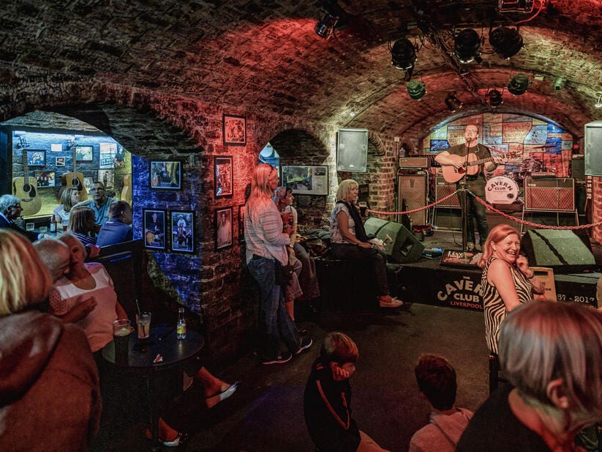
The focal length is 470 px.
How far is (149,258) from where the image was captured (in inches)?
192

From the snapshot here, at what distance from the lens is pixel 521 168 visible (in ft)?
47.7

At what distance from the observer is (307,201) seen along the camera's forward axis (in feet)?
25.9

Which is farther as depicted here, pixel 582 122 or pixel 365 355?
pixel 582 122

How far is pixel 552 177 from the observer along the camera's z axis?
10759 mm

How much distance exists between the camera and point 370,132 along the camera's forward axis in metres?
9.22

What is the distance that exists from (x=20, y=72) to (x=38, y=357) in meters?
2.18

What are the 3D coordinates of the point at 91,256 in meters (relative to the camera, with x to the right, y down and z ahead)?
(-1.50, 0.21, 3.32)

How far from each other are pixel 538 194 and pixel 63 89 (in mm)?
10286

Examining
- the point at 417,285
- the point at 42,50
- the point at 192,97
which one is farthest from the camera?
the point at 417,285

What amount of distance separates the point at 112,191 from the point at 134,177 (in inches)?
232

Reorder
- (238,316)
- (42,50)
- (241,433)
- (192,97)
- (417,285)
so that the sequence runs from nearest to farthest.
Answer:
(42,50), (241,433), (192,97), (238,316), (417,285)

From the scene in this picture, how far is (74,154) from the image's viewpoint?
363 inches

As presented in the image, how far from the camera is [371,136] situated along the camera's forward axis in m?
9.38

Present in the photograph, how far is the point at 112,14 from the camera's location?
9.26 ft

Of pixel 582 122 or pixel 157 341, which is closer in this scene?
pixel 157 341

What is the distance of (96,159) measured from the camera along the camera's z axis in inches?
385

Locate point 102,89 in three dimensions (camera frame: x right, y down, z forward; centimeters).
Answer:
(-147, -102, 345)

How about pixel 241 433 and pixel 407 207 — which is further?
pixel 407 207

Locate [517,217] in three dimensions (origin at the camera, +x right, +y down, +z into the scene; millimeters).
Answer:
(6050, -245, 13195)

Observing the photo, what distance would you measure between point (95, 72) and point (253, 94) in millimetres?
1933

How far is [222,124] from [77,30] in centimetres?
201

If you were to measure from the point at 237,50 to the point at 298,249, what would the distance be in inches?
96.6
